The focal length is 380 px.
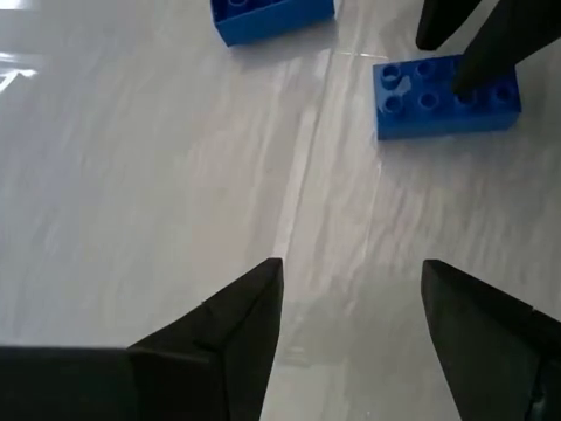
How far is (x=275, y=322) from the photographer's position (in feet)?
0.32

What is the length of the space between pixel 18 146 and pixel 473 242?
27.5cm

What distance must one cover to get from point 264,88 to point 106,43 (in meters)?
0.12

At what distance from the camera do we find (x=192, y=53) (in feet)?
0.77

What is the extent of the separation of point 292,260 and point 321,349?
46 millimetres

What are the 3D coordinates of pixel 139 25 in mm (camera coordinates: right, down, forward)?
(-90, -119, 250)

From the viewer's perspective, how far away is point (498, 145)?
0.596 ft

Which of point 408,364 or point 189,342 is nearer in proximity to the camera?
point 189,342

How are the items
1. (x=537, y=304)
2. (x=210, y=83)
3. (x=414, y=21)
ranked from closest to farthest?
1. (x=537, y=304)
2. (x=414, y=21)
3. (x=210, y=83)

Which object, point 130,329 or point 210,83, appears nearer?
point 130,329

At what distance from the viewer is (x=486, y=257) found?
172mm

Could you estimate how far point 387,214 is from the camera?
0.19 m

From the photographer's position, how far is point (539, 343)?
5.8 centimetres

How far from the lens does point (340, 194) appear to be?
0.20 m

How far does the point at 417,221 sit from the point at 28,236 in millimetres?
224

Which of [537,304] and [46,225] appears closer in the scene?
[537,304]

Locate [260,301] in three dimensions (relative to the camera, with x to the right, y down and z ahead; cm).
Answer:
(-0.4, 1.9, 8.1)

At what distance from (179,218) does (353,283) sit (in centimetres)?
10.1

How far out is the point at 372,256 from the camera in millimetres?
185

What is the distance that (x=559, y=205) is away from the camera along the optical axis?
0.556 ft

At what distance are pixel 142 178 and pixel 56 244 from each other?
0.209ft

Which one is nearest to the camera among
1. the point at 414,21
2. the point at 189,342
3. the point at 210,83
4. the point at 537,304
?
the point at 189,342

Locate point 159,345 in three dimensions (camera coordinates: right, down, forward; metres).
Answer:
(-0.020, 0.022, 0.064)
